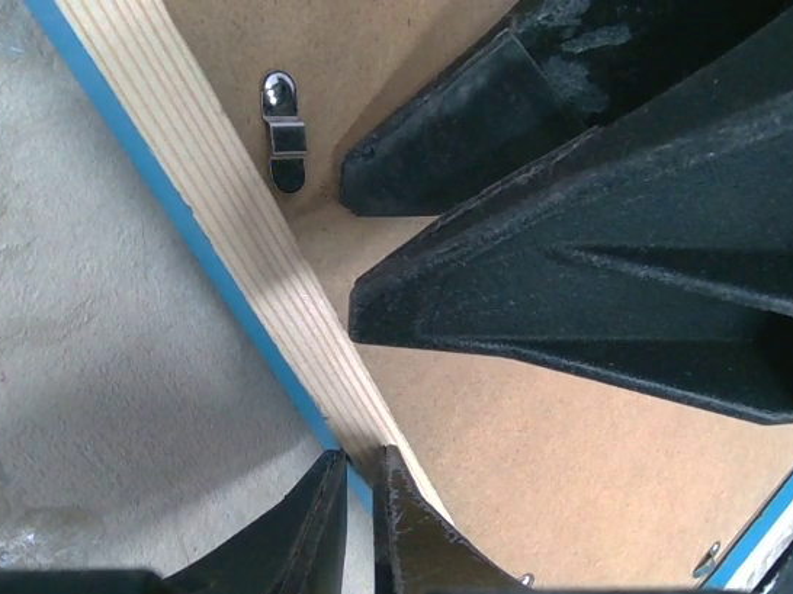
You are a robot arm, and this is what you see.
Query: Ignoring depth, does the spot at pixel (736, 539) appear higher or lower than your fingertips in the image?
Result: lower
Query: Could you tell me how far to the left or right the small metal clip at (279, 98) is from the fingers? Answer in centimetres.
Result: 1.4 to the left
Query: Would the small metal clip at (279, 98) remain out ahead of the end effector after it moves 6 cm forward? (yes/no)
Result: no
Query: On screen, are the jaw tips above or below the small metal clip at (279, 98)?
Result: below
